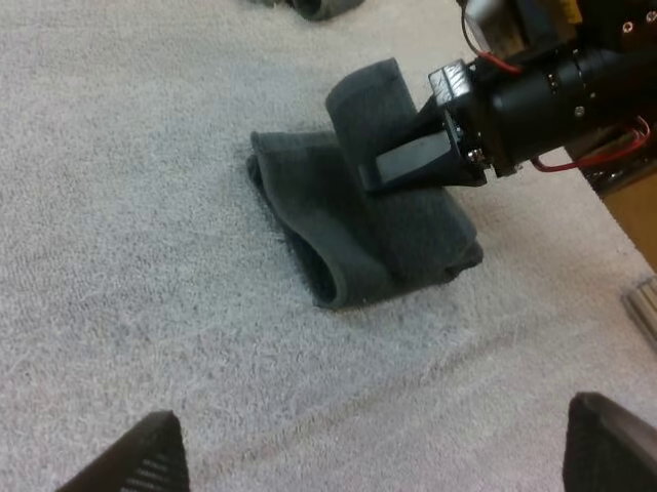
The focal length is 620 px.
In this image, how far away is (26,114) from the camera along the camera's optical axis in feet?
1.027

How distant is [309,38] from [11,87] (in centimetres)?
22.3

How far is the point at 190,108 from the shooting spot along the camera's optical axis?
0.372m

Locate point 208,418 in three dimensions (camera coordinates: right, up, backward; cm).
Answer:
(-6.1, -7.4, -28.8)

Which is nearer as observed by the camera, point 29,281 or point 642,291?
point 29,281

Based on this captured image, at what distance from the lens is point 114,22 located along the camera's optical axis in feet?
1.211

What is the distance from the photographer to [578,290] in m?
0.497

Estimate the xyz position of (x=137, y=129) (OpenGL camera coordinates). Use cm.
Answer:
(-11.2, 7.0, -34.4)

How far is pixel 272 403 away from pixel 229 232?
0.098 meters

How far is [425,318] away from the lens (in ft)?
1.288

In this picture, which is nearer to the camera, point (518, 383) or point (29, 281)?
point (29, 281)

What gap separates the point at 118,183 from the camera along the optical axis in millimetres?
323

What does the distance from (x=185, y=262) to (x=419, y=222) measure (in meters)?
0.138

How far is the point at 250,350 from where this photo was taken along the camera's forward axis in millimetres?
316

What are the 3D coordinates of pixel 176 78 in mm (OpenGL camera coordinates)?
(-99, 107, -376)

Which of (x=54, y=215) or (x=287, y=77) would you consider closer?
(x=54, y=215)

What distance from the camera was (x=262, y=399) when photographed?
12.07 inches

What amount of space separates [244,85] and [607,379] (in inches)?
12.98

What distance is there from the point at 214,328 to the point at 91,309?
0.189 ft

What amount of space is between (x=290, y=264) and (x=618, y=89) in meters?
0.189

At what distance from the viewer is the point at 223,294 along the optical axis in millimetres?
324
